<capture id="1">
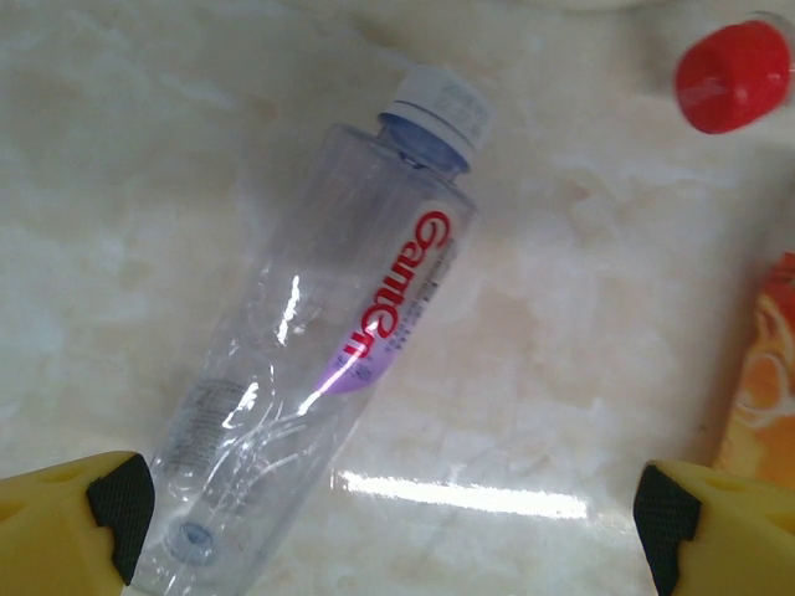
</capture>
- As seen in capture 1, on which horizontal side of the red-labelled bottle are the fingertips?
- Left.
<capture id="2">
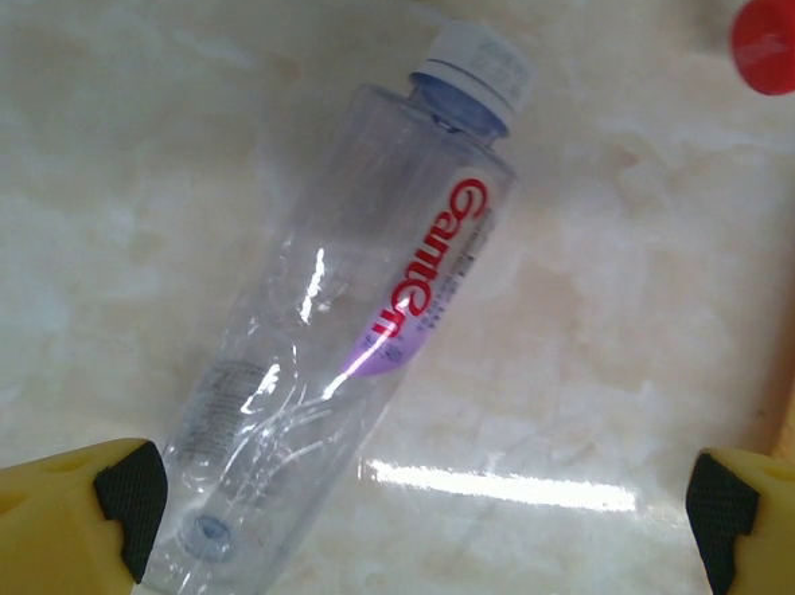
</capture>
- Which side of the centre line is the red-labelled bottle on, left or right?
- Right.
